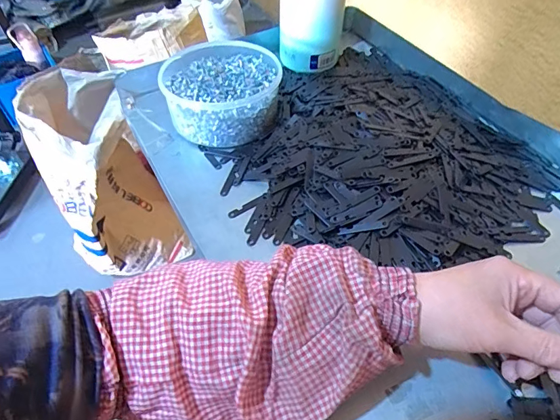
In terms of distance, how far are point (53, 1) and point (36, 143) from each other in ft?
4.606

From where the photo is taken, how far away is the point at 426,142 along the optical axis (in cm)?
46.9

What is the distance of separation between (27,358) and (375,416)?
0.240m

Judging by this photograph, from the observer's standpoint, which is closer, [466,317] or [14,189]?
[466,317]

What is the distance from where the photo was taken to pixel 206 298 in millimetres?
294

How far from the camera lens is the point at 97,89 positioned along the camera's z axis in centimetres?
121.2

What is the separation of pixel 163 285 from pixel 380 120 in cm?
31.9

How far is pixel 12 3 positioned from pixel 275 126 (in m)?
2.189

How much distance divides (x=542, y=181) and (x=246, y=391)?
39.4cm

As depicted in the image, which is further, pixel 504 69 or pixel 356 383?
pixel 504 69

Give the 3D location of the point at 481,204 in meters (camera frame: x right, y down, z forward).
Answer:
(0.207, -0.006, 0.430)

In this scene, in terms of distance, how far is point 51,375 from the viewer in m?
0.246

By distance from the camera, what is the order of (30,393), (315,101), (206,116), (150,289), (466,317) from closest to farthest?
(30,393), (466,317), (150,289), (206,116), (315,101)

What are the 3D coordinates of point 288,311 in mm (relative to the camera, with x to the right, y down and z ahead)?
(6, 68, 273)

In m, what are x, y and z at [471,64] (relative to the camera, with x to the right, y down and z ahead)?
(0.647, -0.491, 1.408)

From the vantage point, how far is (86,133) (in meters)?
1.134

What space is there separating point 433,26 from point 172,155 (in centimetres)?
132.9

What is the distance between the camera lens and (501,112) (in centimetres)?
52.6

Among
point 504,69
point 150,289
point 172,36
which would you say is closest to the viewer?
point 150,289

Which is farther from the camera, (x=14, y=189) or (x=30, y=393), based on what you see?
(x=14, y=189)

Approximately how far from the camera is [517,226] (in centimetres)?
42.2

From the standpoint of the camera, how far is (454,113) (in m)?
0.528

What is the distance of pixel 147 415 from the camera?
29.1 centimetres
